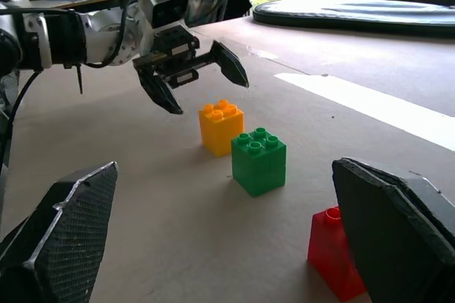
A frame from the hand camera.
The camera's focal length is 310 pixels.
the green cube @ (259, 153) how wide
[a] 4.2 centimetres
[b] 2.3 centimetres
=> [a]
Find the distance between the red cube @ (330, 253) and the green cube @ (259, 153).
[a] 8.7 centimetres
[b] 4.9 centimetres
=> [a]
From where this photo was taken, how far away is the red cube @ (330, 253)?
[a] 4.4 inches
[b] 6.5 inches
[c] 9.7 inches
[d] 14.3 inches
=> [b]
